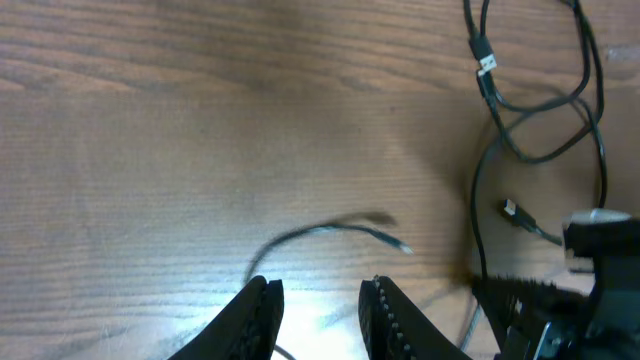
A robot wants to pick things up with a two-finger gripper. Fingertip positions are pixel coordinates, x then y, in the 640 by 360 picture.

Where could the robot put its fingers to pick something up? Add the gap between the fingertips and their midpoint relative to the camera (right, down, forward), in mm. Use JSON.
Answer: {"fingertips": [[466, 62], [495, 48]], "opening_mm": 38, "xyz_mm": [157, -124, 318]}

